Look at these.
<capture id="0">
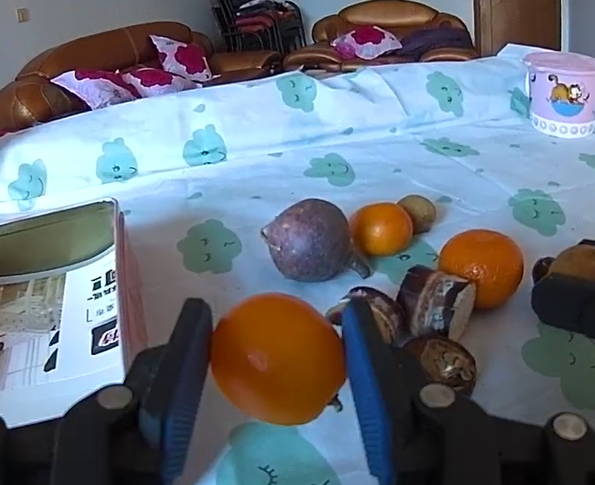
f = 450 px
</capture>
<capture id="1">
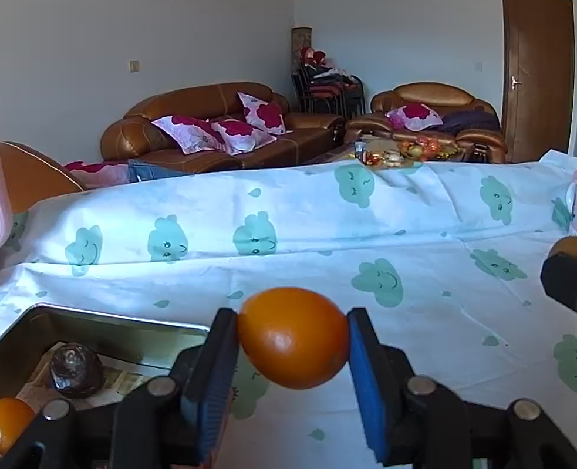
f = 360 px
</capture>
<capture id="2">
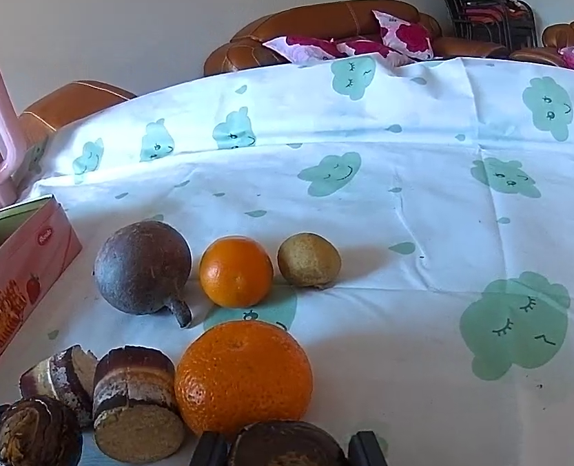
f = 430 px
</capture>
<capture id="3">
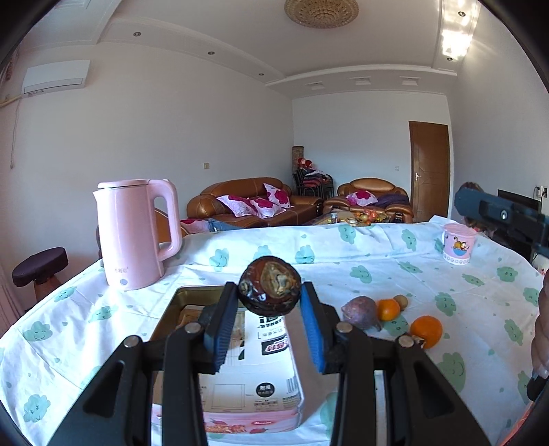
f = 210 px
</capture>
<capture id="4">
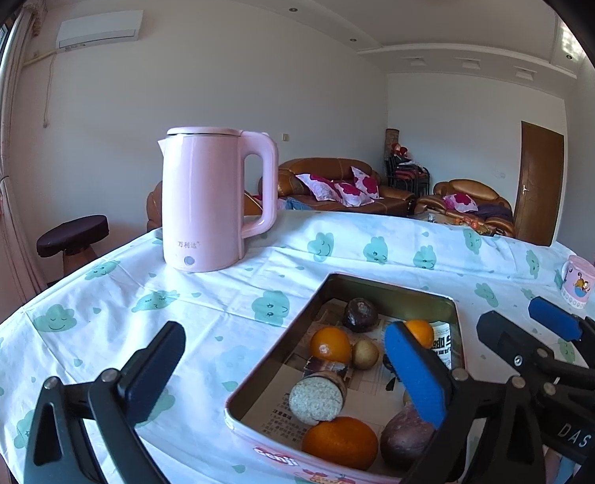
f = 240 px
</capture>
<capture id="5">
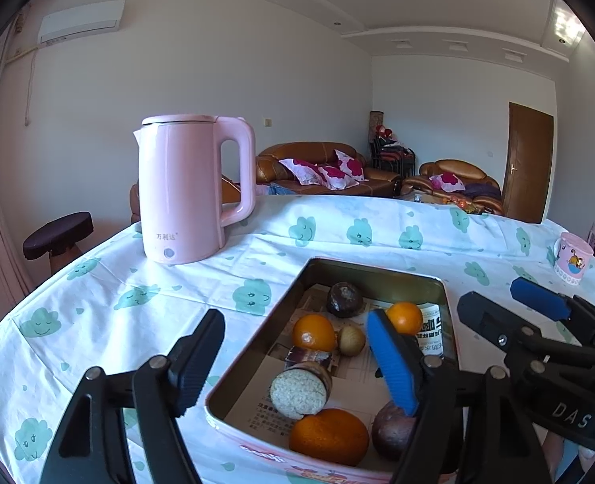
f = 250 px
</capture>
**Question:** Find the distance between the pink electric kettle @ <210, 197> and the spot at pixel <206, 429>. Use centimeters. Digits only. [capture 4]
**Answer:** 29.1

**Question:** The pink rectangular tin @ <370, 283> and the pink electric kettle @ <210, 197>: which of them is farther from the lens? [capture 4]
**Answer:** pink electric kettle

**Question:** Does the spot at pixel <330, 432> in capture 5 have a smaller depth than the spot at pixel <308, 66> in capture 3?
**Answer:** Yes.

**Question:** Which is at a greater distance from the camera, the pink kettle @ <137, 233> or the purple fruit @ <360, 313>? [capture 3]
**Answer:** pink kettle

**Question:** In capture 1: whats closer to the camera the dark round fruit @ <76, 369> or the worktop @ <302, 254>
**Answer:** dark round fruit

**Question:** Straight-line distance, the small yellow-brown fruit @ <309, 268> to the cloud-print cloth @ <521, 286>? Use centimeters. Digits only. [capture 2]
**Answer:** 9.9

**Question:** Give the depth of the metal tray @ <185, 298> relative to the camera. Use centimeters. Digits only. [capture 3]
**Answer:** 29.6

